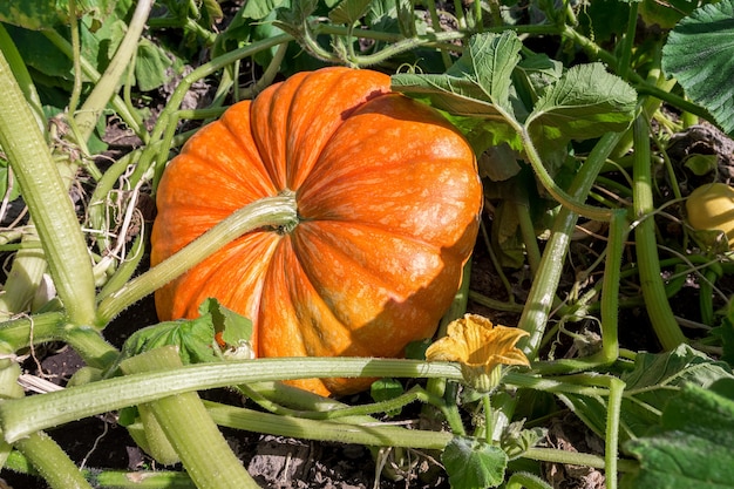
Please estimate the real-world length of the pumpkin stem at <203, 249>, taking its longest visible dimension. 21.6 cm.
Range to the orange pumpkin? 117.1 cm.
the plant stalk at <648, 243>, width 2.0 cm.
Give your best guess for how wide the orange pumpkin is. 31.9 cm.
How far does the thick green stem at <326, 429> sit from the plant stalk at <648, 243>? 40.4 cm.
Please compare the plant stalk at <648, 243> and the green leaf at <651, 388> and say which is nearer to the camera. The green leaf.
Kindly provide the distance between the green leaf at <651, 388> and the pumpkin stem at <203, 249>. 42.5 cm.
